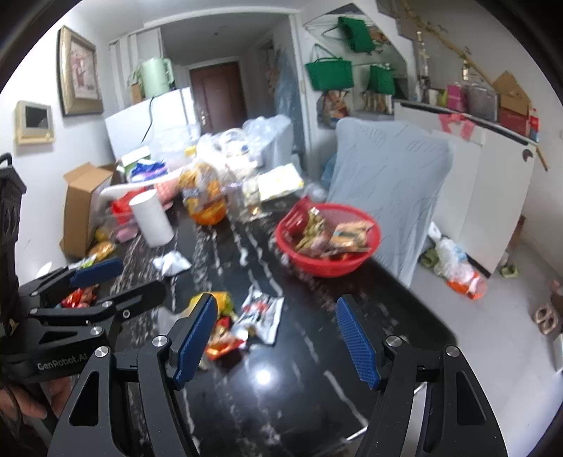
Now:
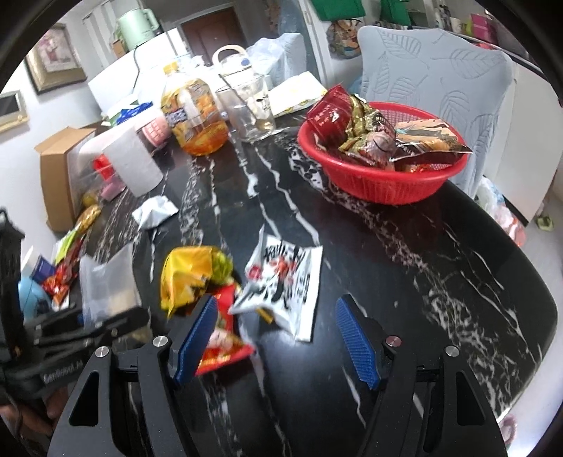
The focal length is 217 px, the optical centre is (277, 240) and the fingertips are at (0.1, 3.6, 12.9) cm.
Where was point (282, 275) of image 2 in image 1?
[260, 311]
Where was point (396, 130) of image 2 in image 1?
[332, 233]
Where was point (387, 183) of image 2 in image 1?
[322, 267]
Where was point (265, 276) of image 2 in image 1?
[252, 311]
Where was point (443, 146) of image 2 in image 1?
[353, 248]
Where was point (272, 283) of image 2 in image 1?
[255, 314]
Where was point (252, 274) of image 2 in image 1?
[245, 309]
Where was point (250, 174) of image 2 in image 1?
[242, 248]
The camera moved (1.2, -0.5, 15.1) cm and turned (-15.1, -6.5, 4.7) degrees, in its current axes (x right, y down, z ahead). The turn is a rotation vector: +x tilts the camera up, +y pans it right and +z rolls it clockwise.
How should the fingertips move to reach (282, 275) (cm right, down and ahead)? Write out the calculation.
In image 1: (260, 311)
Lens distortion: too large to triangulate
Depth by eye ≈ 14.2 cm
Right of the camera = (x − centre x) × depth ÷ focal length = (282 − 277) × 14.2 ÷ 217 = 0.3 cm
Down from the camera = (y − centre y) × depth ÷ focal length = (275 − 240) × 14.2 ÷ 217 = 2.3 cm
From the fingertips = (right, down, depth) − fingertips = (0.3, 2.3, 14.2) − (0.1, 3.6, 12.9) = (0.2, -1.3, 1.3) cm
Between the fingers? no
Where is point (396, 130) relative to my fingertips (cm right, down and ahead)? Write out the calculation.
In image 1: (332, 233)
Lens distortion: too large to triangulate
Depth by eye ≈ 16.1 cm
Right of the camera ≈ 11.1 cm
Down from the camera ≈ -10.2 cm
From the fingertips = (right, down, depth) − fingertips = (11.1, -10.2, 16.1) − (0.1, 3.6, 12.9) = (11.0, -13.8, 3.2) cm
Between the fingers? no
